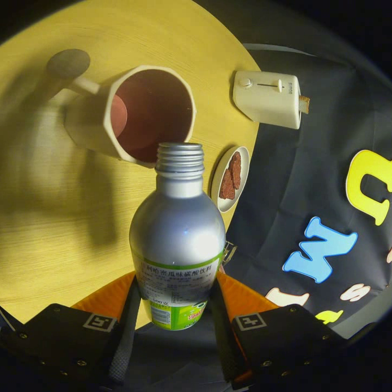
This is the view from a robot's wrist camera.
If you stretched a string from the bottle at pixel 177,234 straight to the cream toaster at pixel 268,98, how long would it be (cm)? approx 40.3 centimeters
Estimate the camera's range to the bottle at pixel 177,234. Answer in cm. Approximately 8.6 centimeters.
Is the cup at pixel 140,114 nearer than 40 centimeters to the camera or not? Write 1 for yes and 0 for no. 1
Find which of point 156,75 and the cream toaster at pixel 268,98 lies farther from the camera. I'd go with the cream toaster at pixel 268,98.
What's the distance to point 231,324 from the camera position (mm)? Estimated at 68 millimeters.
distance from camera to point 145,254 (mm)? Looks like 90 millimeters.
